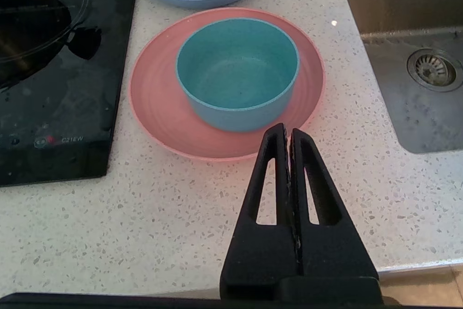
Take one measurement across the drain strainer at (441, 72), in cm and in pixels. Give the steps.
Physical span ≈ 11.1 cm
Opposite edges: (409, 57), (462, 83)
Span in pixels = sqrt((462 - 409)^2 + (83 - 57)^2) = 59 px
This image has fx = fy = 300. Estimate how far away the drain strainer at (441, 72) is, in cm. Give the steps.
Distance from the camera = focal length * physical span / span in pixels = 300 * 11.1 / 59 = 56.4 cm
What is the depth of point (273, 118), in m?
0.260
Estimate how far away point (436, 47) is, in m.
0.628
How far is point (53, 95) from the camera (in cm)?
32.8
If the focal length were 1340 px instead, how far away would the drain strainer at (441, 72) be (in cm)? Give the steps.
Distance from the camera = focal length * physical span / span in pixels = 1340 * 11.1 / 59 = 252.1 cm
